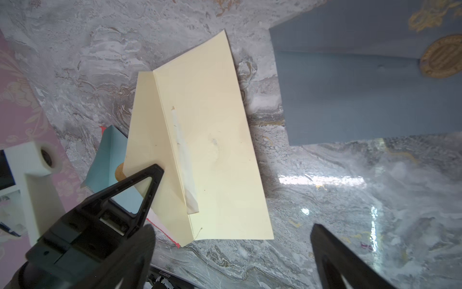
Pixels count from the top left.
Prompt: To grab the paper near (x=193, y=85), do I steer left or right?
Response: It's left for the paper near (x=193, y=85).

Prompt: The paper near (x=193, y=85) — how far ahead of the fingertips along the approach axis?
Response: 150 millimetres forward.

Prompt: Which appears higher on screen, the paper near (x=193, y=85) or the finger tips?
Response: In the picture, the paper near (x=193, y=85) appears higher than the finger tips.

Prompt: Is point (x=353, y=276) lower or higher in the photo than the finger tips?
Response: In the photo, point (x=353, y=276) appears lower than the finger tips.

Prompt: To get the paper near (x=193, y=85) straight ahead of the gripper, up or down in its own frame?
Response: It's up in the gripper's frame.

